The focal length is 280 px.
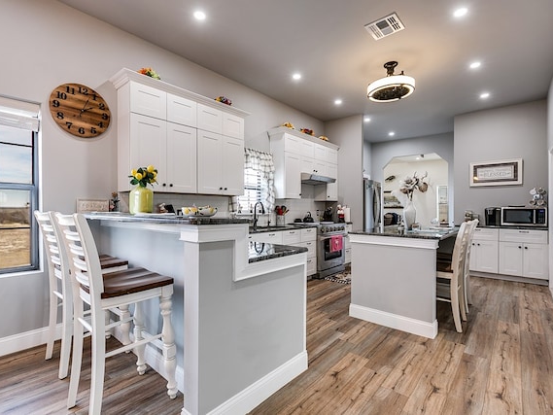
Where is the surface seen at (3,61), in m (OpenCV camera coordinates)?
(-2.28, -1.22, 2.28)

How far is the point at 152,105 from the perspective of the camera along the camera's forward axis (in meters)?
2.94

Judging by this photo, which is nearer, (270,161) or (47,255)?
(47,255)

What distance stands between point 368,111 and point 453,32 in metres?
2.64

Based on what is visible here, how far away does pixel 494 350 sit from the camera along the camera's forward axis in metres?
2.50

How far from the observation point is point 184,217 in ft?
4.91

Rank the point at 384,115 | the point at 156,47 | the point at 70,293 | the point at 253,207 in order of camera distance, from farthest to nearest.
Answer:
1. the point at 384,115
2. the point at 253,207
3. the point at 156,47
4. the point at 70,293

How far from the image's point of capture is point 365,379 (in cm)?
204

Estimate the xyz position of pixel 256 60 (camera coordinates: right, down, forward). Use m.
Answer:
(-0.28, -1.95, 3.73)

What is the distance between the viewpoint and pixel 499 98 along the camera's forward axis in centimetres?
499

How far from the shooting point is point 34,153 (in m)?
2.53

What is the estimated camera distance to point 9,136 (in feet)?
7.95

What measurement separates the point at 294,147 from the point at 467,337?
11.9 ft

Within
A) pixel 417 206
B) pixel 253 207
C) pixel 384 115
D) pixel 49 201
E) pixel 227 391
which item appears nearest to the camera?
pixel 227 391

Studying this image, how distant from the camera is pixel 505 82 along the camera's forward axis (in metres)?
4.34

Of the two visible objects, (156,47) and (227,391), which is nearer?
(227,391)

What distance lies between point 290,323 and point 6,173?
2.73 m

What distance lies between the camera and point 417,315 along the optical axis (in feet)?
9.15

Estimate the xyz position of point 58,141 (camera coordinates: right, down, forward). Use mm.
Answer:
(-2037, -618, 2565)

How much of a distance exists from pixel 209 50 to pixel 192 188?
1719mm

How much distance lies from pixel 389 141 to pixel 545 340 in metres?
6.48

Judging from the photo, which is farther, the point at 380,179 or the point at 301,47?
the point at 380,179

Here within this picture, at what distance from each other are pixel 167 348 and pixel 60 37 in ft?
9.68
